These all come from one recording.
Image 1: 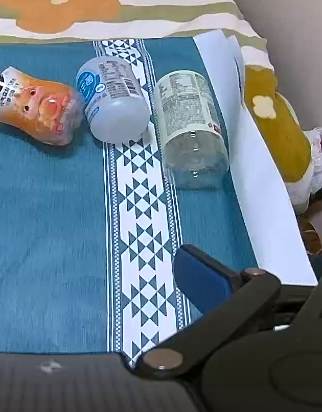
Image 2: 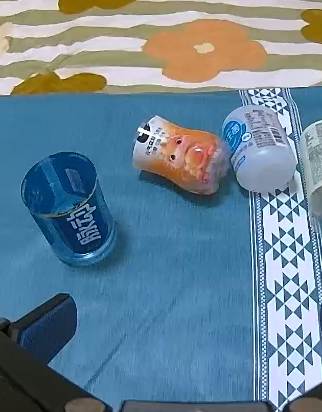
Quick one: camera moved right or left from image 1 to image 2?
left
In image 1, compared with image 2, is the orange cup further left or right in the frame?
left
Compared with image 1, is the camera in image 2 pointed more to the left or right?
left
